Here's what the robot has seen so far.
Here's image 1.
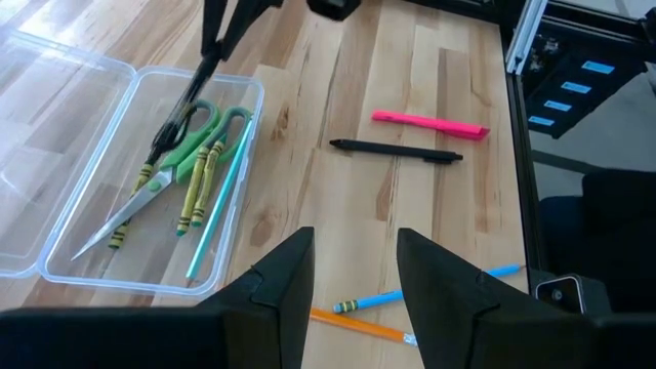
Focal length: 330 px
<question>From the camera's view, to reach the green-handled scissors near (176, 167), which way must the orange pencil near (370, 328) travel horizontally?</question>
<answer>left</answer>
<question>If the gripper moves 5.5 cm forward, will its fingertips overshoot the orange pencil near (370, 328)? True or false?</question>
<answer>False</answer>
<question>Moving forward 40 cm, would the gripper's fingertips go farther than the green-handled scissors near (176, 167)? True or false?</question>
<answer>True</answer>
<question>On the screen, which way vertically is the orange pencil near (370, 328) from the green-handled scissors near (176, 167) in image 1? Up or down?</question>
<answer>down</answer>
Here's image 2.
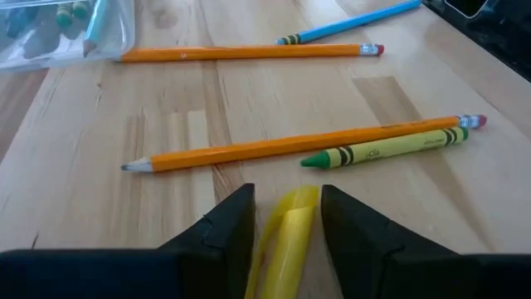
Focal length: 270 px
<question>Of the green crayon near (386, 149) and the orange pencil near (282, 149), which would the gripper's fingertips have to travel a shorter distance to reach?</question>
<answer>orange pencil</answer>
